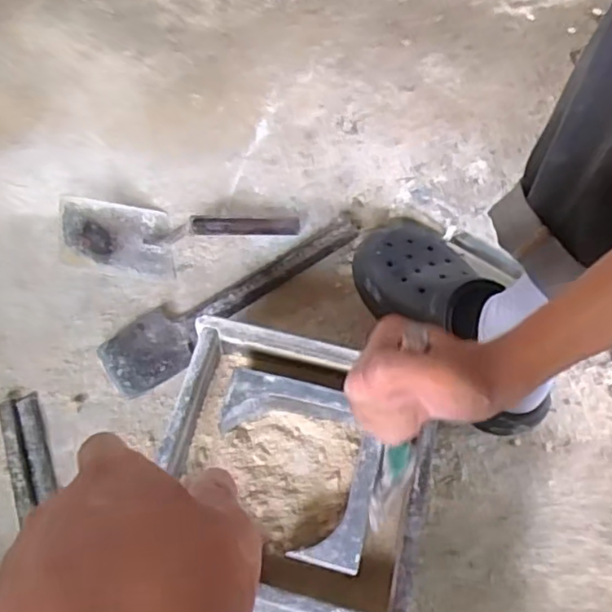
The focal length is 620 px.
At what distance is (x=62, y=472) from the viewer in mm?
662

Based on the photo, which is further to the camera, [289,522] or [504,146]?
[504,146]

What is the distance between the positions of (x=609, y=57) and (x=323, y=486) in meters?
0.437

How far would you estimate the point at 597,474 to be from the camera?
2.099 feet

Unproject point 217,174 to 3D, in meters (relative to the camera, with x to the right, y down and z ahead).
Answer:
(-0.119, -0.176, 0.824)

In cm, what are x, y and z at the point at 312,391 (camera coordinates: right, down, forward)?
(0.6, 7.7, 55.4)

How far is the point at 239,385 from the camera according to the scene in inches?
21.76

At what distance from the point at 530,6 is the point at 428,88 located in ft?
0.932

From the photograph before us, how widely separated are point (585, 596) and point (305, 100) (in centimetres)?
70.3

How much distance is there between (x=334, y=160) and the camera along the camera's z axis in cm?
84.0

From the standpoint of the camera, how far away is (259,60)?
935 mm

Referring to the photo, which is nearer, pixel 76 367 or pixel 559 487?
pixel 559 487

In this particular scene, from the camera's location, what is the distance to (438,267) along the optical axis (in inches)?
26.88

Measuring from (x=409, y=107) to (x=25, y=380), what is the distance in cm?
63.0

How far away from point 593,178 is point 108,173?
0.585m

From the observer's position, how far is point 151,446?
664 millimetres

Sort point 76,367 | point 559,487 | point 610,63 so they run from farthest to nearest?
point 76,367 > point 559,487 > point 610,63

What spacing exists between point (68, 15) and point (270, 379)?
2.484 ft

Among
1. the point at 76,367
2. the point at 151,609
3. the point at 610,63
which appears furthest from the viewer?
the point at 76,367

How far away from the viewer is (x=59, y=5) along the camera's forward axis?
38.68 inches

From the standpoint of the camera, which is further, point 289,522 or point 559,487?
point 559,487

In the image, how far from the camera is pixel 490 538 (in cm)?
62.0

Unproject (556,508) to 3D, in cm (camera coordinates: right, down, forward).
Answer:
(25.6, 20.7, 62.9)
